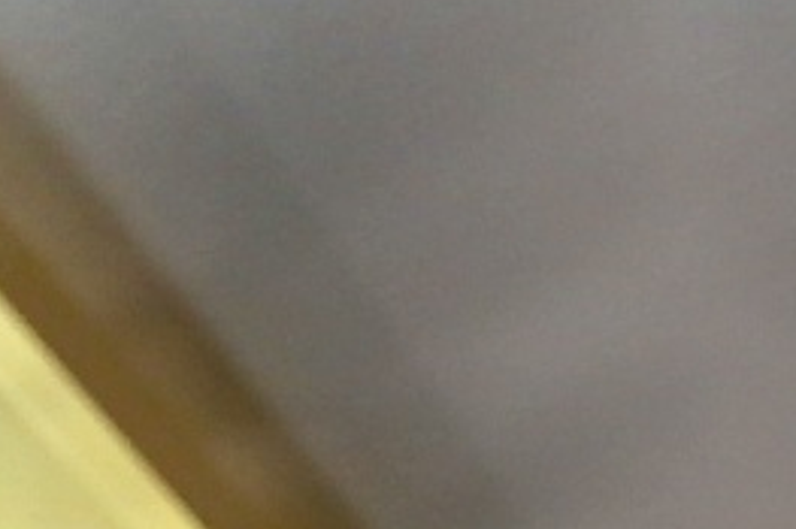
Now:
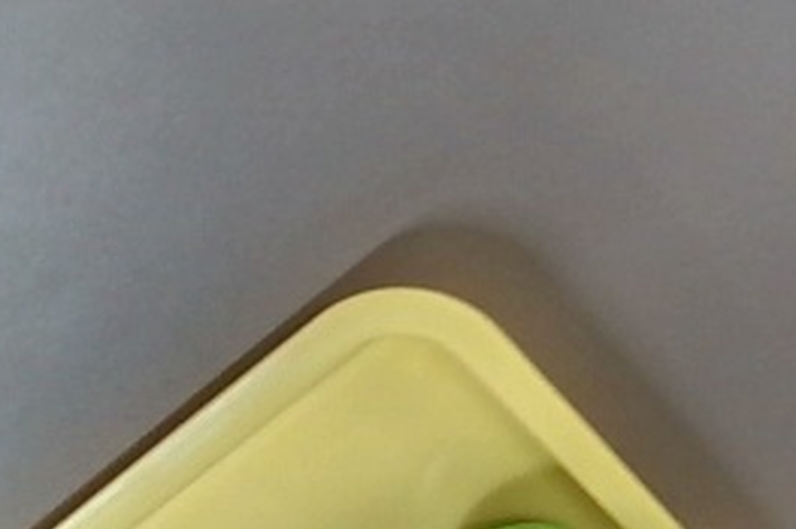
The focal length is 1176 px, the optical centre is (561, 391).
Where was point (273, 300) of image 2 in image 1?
out of view
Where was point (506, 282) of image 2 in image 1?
out of view
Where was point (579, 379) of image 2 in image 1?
[50, 262]
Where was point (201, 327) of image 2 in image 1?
out of view
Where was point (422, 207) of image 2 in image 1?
out of view
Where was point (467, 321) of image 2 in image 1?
out of view
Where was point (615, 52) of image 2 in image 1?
out of view
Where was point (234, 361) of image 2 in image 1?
out of view
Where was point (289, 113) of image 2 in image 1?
out of view
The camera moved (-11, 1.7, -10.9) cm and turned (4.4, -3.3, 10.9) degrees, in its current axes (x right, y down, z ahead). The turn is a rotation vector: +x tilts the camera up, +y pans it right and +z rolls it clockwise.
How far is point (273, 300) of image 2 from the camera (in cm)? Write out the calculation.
Same point in image 1: out of view, so can't triangulate
Estimated depth: about 36.8 cm
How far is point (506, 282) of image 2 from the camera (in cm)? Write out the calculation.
Same point in image 1: out of view, so can't triangulate
Estimated depth: about 36.8 cm
